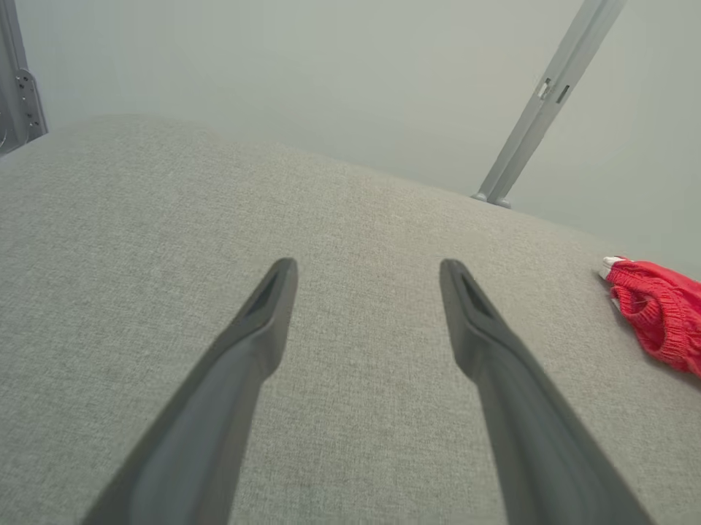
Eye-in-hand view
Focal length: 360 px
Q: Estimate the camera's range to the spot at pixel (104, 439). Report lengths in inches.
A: 6.7 in
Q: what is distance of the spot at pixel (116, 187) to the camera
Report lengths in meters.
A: 0.299 m
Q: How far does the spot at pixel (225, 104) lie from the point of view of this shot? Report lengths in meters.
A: 0.698 m
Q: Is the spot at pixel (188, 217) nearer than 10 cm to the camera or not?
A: no
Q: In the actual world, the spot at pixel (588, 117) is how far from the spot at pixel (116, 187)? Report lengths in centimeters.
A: 80.2 cm
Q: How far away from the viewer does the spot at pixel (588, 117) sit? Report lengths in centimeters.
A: 67.2 cm
